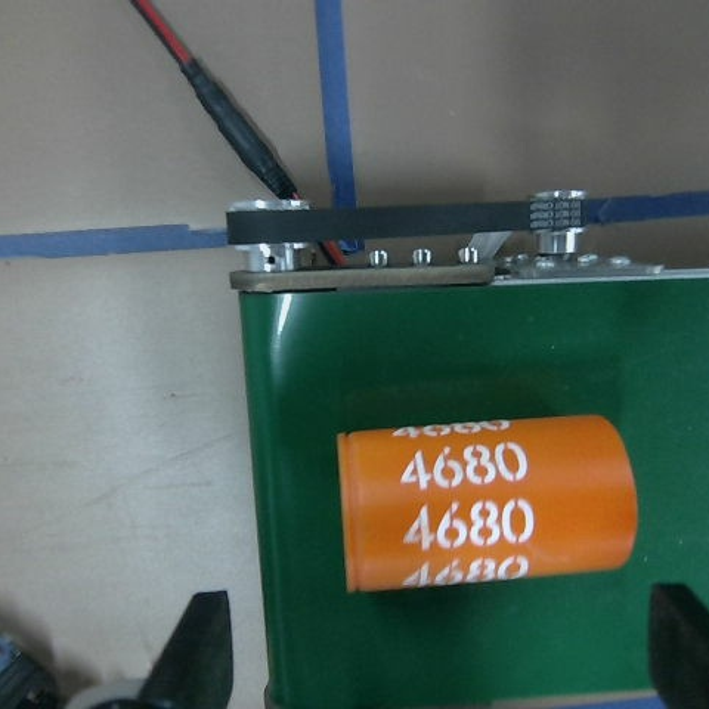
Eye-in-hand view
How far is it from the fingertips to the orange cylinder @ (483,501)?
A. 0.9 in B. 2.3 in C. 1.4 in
C
